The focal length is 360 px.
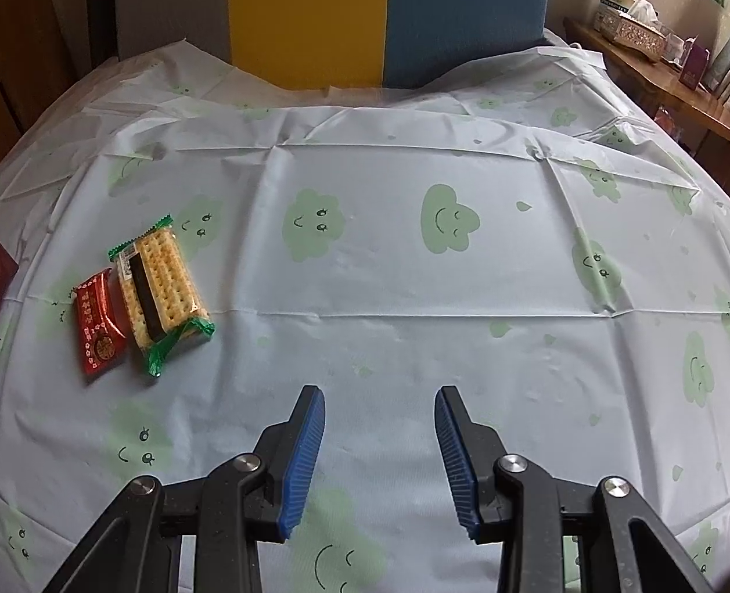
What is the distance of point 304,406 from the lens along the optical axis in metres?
0.105

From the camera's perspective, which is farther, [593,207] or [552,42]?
[552,42]

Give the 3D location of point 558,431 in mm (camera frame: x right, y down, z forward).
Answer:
(109, 77, 170)

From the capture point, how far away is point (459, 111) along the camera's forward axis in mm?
536

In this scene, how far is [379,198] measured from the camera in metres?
0.263

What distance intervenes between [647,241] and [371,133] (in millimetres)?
277

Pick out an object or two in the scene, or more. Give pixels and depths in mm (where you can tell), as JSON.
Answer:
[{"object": "red packet", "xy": [99, 327], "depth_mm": 185}, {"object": "cracker pack", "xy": [163, 295], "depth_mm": 197}, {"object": "tissue box", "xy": [633, 25]}]

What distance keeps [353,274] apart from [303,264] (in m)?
0.034

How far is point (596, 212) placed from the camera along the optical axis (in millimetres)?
262

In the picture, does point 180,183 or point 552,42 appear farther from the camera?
point 552,42

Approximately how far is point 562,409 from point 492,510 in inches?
5.65

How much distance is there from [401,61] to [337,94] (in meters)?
0.169

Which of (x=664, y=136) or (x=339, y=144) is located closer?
(x=339, y=144)

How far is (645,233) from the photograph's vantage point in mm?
252

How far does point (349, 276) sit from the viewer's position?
0.226m

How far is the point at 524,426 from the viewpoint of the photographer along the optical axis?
174 mm

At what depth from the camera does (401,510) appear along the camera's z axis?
15.1cm

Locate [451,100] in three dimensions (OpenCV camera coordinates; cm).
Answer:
(15.7, -36.4, 57.6)
